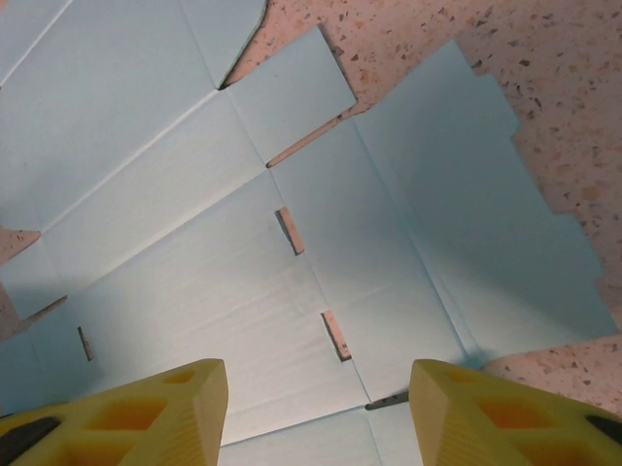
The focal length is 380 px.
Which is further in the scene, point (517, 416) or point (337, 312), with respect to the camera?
point (337, 312)

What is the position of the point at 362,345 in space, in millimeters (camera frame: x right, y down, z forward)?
(19, 41, 144)

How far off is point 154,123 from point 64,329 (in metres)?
0.133

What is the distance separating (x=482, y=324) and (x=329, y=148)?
84 millimetres

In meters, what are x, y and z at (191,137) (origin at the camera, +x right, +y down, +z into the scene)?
(-0.056, -0.046, 0.176)

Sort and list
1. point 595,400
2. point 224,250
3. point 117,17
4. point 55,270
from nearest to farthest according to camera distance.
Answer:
1. point 595,400
2. point 224,250
3. point 117,17
4. point 55,270

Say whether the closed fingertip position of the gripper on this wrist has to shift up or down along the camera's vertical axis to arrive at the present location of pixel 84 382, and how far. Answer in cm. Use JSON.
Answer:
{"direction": "down", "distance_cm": 4.8}

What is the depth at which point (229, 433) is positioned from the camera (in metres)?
0.171

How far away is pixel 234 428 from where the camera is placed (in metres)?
0.170

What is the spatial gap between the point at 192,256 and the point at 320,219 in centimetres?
6.7

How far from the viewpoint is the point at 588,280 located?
0.113 m

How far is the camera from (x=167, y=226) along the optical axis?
18.3 cm

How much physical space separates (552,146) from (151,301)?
18.1cm

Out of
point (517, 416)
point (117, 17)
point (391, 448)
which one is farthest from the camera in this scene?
point (117, 17)

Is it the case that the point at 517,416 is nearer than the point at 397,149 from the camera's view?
Yes

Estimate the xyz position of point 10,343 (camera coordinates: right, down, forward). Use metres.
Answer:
(-0.196, 0.069, 0.244)

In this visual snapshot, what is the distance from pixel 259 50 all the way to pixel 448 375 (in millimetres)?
143

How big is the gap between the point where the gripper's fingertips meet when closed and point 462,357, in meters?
0.062

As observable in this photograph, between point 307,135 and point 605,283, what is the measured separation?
11.1 cm

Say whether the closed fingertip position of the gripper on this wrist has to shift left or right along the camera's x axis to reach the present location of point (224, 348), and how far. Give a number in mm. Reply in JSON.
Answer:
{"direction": "left", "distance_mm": 41}

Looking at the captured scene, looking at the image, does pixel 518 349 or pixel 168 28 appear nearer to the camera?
pixel 518 349

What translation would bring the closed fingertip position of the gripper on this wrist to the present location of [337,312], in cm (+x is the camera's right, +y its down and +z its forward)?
(0.8, -0.5, 5.4)

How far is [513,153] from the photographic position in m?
0.121

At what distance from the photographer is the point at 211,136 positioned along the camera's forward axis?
17.1cm

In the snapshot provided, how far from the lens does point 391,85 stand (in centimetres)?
13.7

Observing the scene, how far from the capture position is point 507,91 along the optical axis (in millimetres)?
121

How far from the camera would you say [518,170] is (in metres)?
0.120
